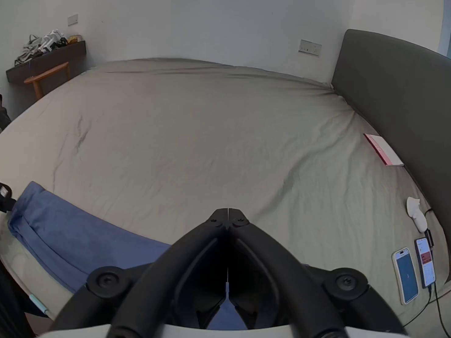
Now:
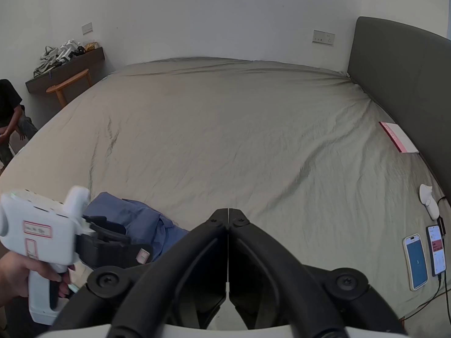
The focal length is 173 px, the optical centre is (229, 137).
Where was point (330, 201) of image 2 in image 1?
[316, 216]
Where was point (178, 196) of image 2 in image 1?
[145, 206]
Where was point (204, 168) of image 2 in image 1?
[176, 175]
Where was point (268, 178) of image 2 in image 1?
[247, 190]
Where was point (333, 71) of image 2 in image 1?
[317, 81]
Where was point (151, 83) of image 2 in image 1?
[129, 81]
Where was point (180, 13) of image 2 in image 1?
[167, 12]
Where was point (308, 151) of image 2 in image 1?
[291, 161]
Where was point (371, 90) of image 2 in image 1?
[356, 102]
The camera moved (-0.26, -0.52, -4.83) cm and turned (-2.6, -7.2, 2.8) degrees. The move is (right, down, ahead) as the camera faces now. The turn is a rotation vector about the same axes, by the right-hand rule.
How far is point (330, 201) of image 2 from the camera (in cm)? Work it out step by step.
Same point in image 1: (316, 216)
Lens distortion: too large to triangulate
Estimated depth ≈ 36.2 cm
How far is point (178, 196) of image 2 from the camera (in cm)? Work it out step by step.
Same point in image 1: (145, 206)
Lens distortion: too large to triangulate
Estimated depth ≈ 38.4 cm
